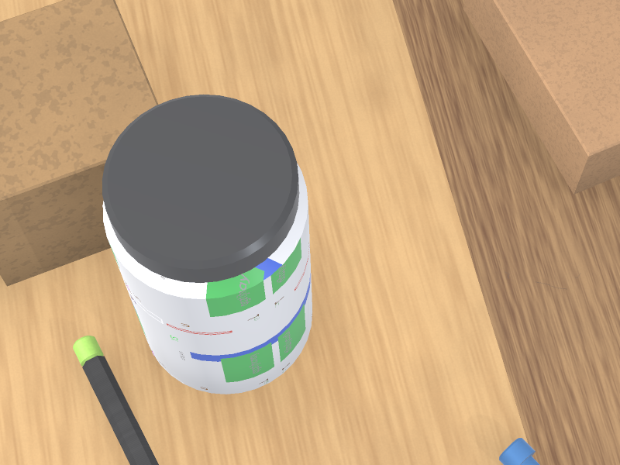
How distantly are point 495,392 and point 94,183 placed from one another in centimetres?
17.7

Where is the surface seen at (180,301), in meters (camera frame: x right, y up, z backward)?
(-0.042, -0.023, -0.411)

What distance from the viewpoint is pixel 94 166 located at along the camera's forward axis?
469 millimetres

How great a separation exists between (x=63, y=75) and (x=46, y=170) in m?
0.041

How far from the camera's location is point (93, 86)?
0.483 metres

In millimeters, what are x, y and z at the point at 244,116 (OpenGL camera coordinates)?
(-21, 38, -412)

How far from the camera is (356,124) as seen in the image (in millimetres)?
555

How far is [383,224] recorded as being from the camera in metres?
0.534

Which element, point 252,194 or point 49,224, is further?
point 49,224

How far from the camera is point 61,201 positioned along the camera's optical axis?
0.481 meters

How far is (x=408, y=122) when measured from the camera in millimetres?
554

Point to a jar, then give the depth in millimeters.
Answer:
(212, 240), 393 millimeters

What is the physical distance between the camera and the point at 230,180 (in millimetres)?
402

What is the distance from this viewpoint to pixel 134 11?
58.2 centimetres

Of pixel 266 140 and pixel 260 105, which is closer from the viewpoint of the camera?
pixel 266 140

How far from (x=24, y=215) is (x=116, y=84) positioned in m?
0.061

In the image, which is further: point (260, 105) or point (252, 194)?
point (260, 105)

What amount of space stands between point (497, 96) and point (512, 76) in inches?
0.48
